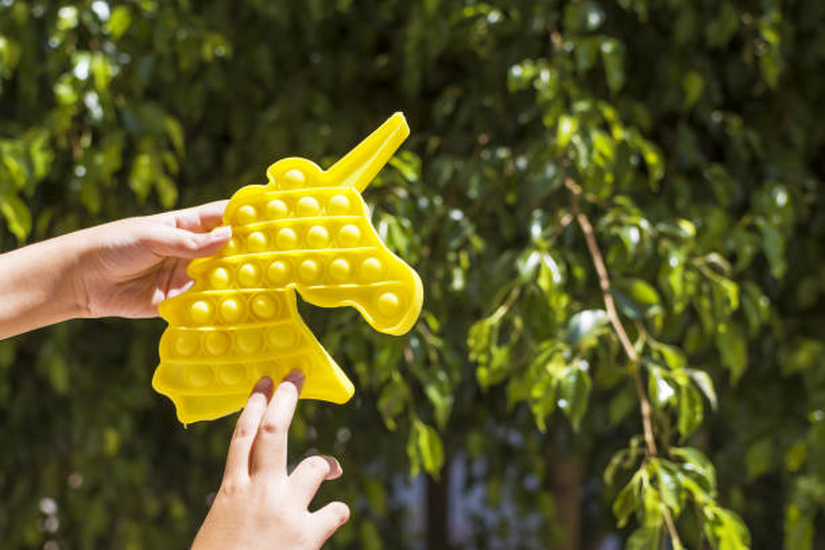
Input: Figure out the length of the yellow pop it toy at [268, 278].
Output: 19.0 cm
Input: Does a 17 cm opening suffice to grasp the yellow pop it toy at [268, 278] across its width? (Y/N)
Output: Y
